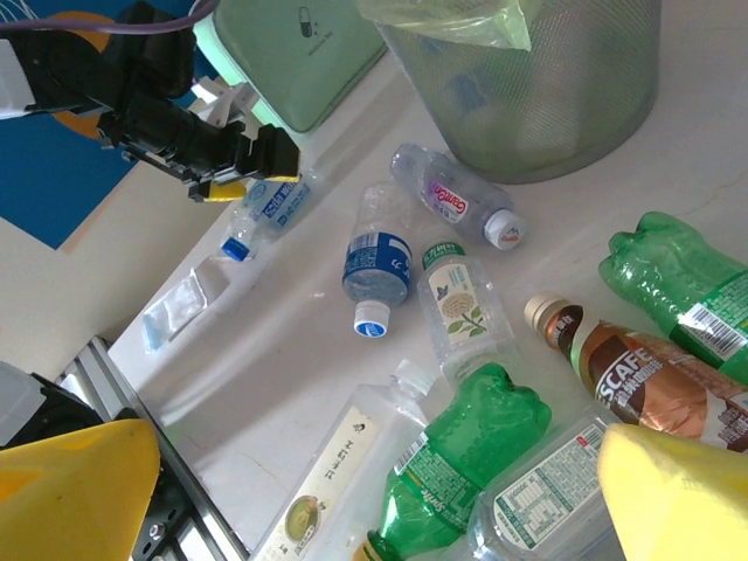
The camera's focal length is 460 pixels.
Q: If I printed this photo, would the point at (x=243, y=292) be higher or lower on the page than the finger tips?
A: higher
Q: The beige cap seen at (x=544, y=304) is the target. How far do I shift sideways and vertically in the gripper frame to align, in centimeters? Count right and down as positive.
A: (12.3, 9.5)
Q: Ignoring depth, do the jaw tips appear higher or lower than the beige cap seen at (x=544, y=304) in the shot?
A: lower
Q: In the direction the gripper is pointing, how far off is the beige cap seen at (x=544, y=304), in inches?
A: 8.9
